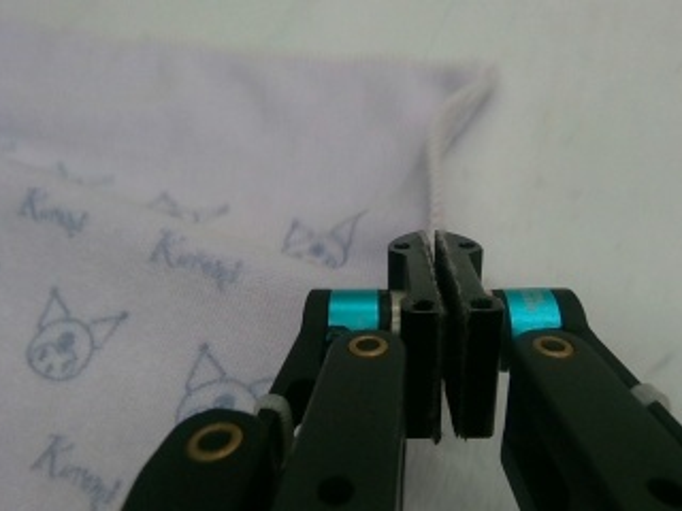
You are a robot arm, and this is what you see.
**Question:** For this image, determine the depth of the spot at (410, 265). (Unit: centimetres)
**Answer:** Approximately 9.3 cm

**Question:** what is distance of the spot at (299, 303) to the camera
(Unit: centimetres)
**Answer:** Approximately 13.0 cm

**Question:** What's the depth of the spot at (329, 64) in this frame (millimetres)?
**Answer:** Approximately 202 mm

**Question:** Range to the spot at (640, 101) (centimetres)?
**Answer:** Approximately 15.6 cm

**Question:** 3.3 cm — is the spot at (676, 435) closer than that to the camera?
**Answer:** No

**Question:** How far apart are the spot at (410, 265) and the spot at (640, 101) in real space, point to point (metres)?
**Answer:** Approximately 0.126 m

